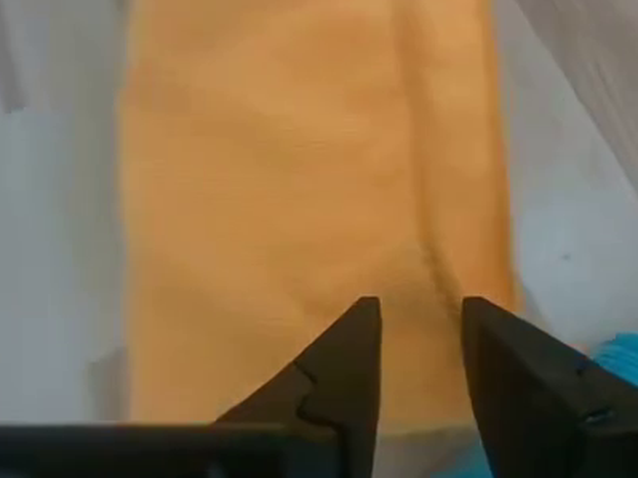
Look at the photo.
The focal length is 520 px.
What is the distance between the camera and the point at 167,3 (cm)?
19.1
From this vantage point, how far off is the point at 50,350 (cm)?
17.3
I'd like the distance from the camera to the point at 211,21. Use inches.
7.3
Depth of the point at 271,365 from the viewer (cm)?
15.6
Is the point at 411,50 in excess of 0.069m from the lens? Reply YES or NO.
YES
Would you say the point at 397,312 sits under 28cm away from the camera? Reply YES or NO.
YES
